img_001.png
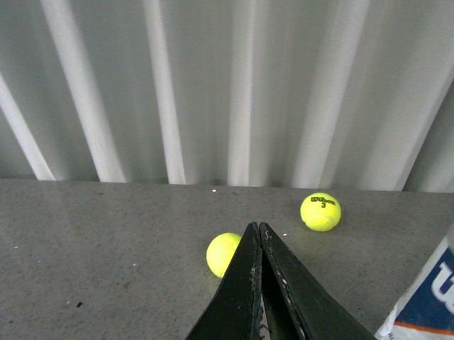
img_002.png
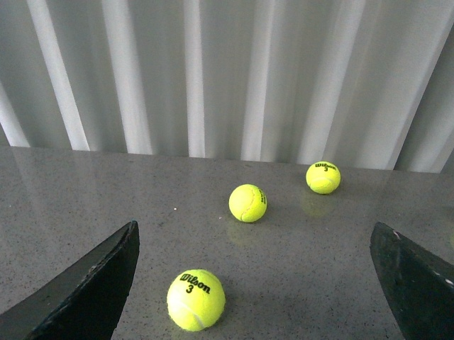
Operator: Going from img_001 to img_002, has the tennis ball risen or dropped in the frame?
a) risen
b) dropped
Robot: b
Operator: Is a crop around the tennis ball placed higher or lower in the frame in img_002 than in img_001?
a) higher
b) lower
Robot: b
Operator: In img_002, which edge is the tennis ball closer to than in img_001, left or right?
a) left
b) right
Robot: a
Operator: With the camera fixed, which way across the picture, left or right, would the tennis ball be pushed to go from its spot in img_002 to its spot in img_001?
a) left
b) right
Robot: b
